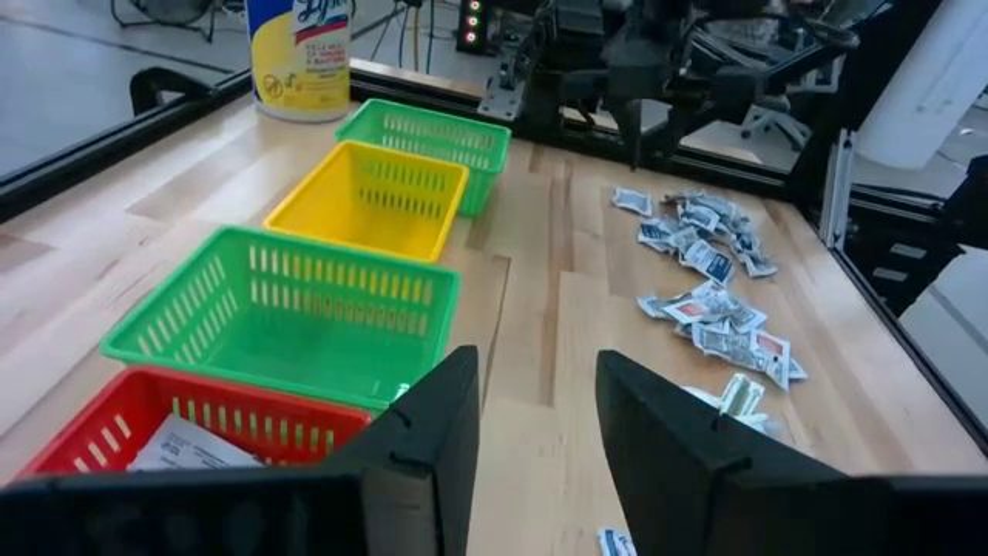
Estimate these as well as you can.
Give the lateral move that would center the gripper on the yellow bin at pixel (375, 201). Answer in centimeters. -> 12.3 cm to the left.
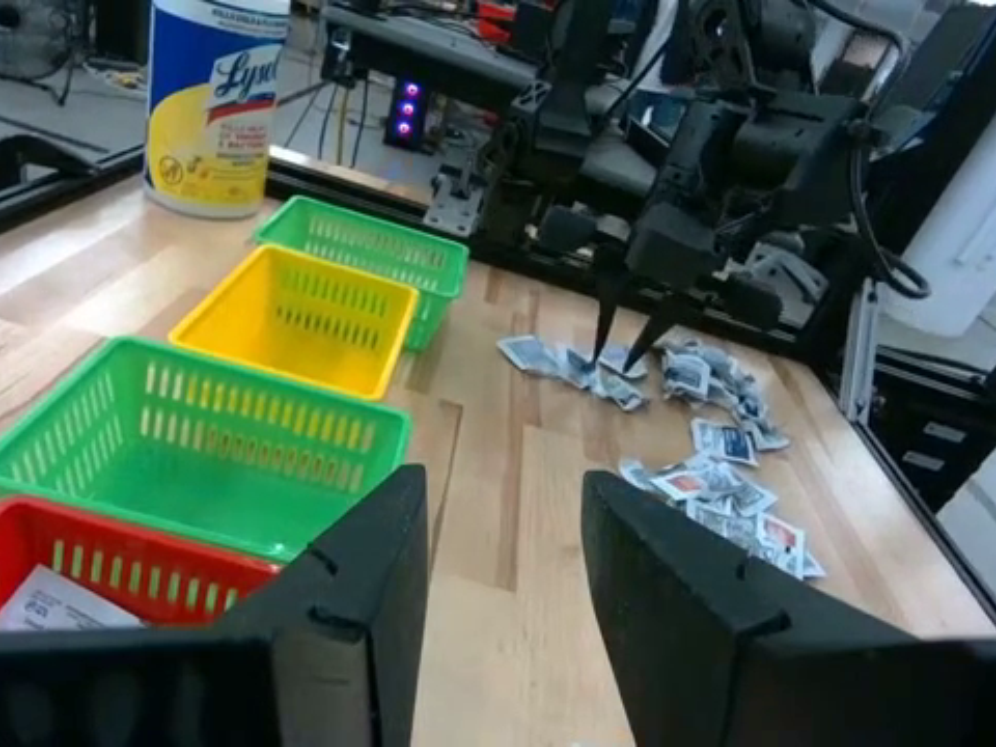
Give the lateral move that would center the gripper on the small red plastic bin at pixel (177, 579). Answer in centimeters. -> 10.9 cm to the left.
